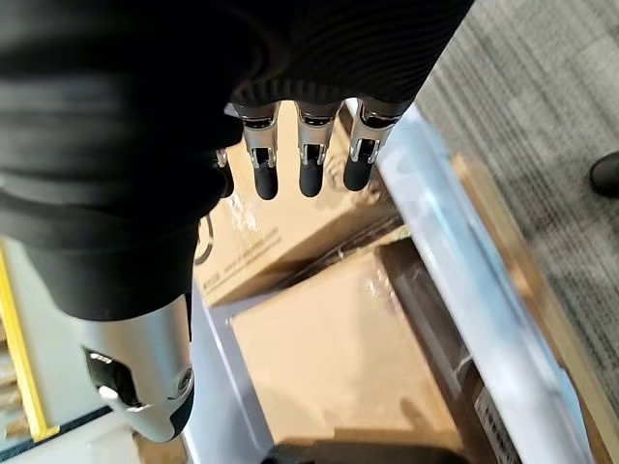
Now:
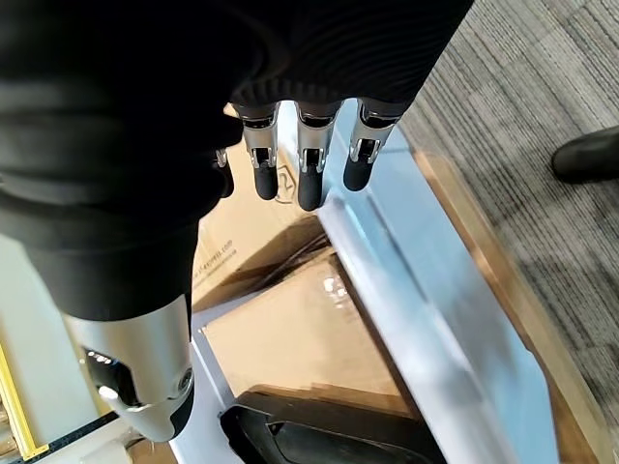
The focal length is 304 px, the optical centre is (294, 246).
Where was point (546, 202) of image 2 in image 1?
[582, 215]
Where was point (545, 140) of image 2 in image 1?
[584, 151]
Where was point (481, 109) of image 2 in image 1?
[519, 115]
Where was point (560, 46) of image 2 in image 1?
[606, 55]
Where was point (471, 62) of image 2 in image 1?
[512, 66]
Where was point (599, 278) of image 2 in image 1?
out of view
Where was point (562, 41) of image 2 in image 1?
[609, 50]
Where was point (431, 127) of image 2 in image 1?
[465, 130]
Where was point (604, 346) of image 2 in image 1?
out of view
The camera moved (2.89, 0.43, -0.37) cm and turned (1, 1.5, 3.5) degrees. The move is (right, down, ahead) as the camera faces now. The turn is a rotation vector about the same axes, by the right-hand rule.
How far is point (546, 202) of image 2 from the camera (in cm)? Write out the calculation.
In image 1: (582, 215)
Lens distortion: small
Without the rotation = (582, 215) rotated by (-1, -1.5, -3.5) degrees = (565, 204)
Shift in x = 565 - 546 = 19 px
Pixels from centre = 565 - 294 = 271 px
Depth = (focal length · move right - pixels from centre · move ahead) / shift = (304 · 2.89 - 271 · (-0.37)) / 19 = (878.56 - (-100.27)) / 19 = 978.83 / 19 = 51.5 cm
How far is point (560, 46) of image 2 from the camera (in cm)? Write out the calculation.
In image 1: (606, 55)
Lens distortion: too large to triangulate
Estimated depth ≈ 49.5 cm
